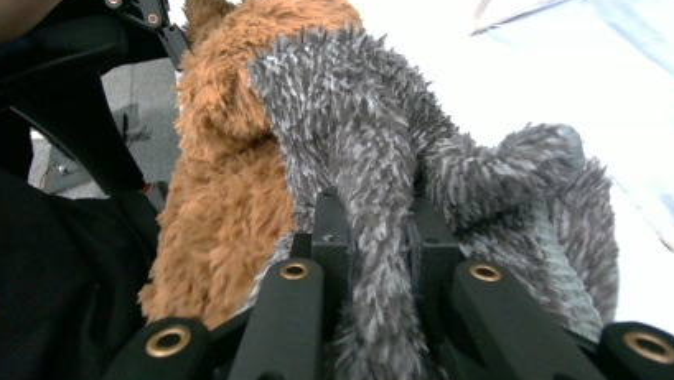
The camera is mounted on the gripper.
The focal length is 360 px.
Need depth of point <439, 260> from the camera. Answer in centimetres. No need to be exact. 8 centimetres
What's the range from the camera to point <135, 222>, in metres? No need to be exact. 0.39 metres
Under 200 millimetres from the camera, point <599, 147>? no
